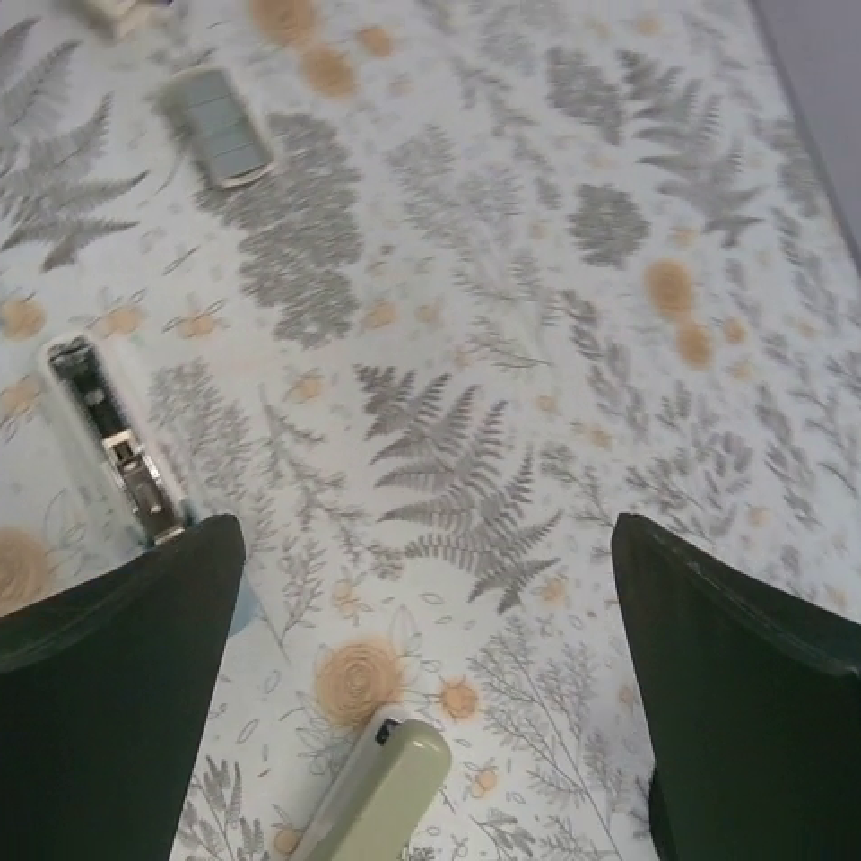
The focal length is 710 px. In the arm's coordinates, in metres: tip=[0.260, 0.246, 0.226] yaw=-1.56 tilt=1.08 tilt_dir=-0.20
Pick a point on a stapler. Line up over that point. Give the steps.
Stapler: pixel (370, 811)
Going straight down, the gripper lands at: (271, 544)
Offset right in the image ≈ 0.040 m
Offset up in the image ≈ -0.114 m
Image right, in the arm's axes = (cos(yaw), sin(yaw)) = (cos(-1.56), sin(-1.56)) = (0.011, -1.000)
Image up, in the arm's axes = (-sin(yaw), cos(yaw)) = (1.000, 0.011)
Move = offset right * image right + offset up * image up = 0.040 * (0.011, -1.000) + (-0.114) * (1.000, 0.011) = (-0.114, -0.041) m
Target = tip + move = (0.260, 0.246) + (-0.114, -0.041) = (0.146, 0.205) m
Distance to move = sqrt((-0.114)^2 + (-0.041)^2) = 0.121 m
Lined up before the move (within 0.02 m)? 0.121 >= 0.02, so no
